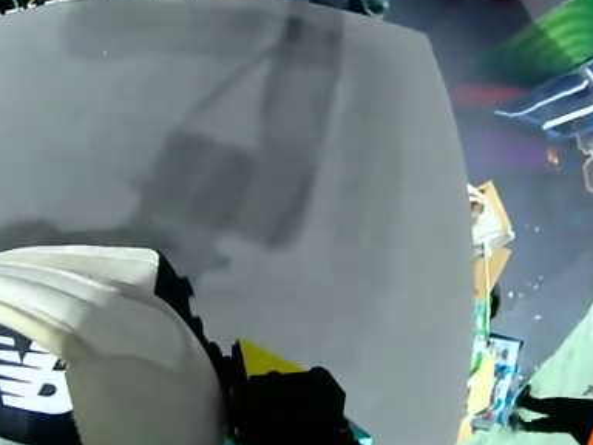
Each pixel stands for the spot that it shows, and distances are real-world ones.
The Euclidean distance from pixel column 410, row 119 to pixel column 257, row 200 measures 319 mm.
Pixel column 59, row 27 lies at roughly 324 mm from the camera.
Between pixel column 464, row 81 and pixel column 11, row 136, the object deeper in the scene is pixel column 464, row 81.
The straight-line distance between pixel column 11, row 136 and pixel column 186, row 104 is 244 mm.
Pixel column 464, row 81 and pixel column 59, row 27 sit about 2140 mm from each other.
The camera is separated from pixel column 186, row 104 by 388 mm.
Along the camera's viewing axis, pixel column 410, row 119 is 533 mm out.
